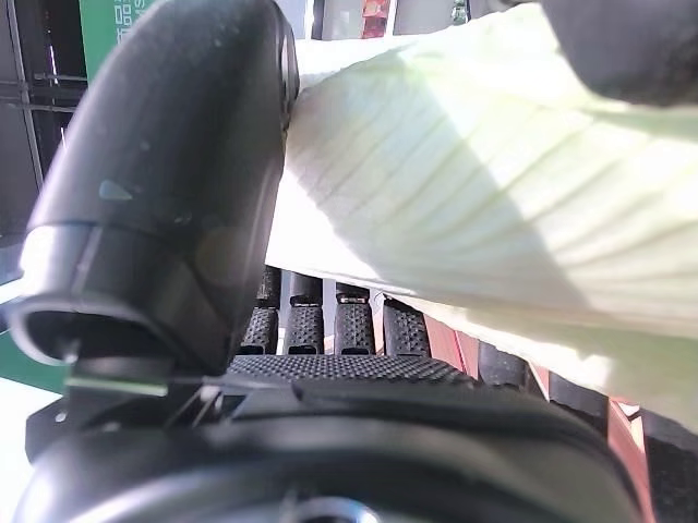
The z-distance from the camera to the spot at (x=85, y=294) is 2 in.
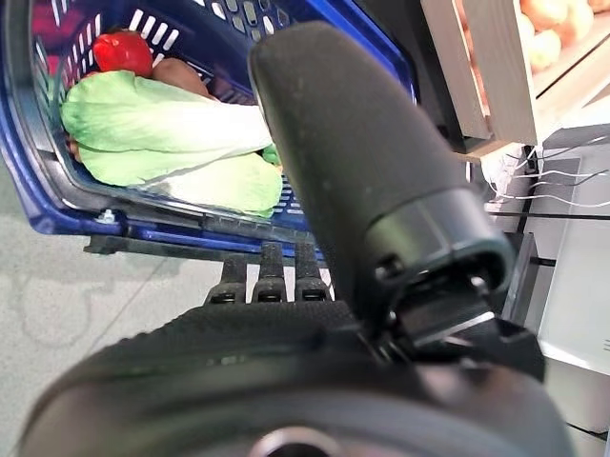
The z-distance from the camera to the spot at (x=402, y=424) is 2 in.
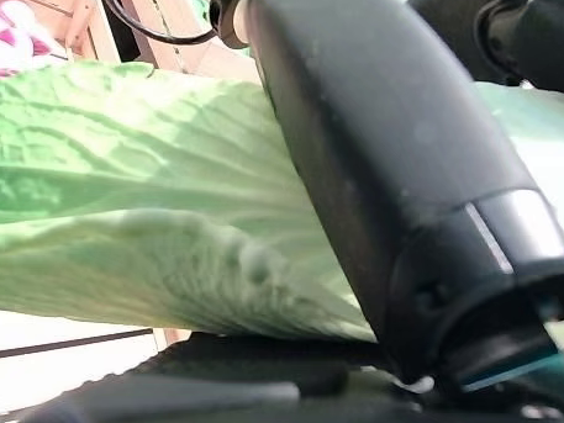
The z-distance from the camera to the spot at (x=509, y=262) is 2 in.
